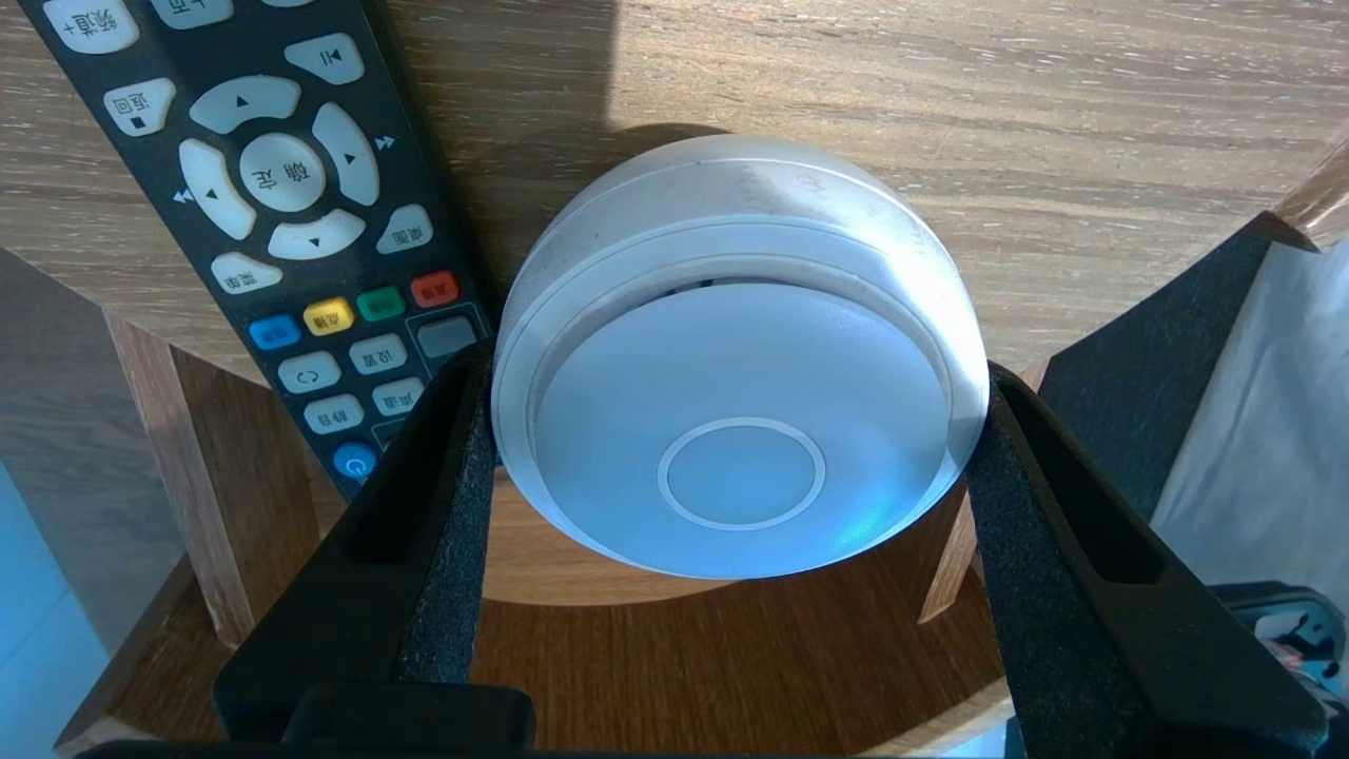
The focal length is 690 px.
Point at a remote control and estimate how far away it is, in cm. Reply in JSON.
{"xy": [250, 98], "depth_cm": 10.8}
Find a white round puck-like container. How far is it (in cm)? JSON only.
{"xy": [742, 377], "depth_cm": 10.0}
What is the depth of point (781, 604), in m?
0.326
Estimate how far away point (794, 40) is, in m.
0.133
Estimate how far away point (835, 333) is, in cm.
9.7
